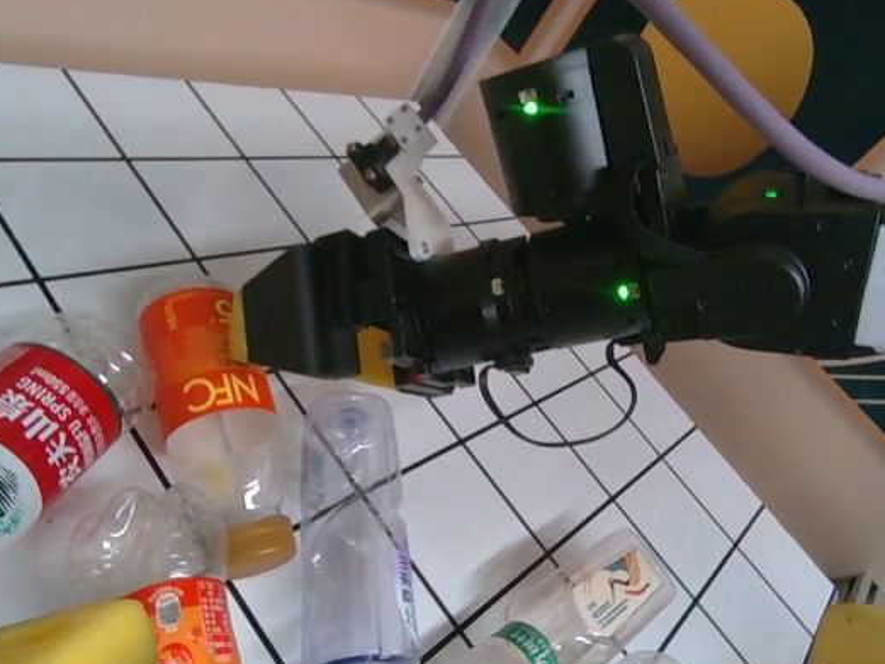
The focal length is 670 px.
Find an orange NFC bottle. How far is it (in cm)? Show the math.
Position in the image: (214, 399)
Opposite edges: (180, 288), (261, 570)
Size in pixels = sqrt((261 - 180)^2 + (570 - 288)^2) = 293 px
True size: about 15.3 cm
Distance = focal length * true size / size in pixels = 670 * 15.3 / 293 = 35.0 cm
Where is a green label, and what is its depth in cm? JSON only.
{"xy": [532, 642], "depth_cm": 35.3}
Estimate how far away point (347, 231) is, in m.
0.298
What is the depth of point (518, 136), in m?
0.267
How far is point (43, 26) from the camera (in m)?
0.480
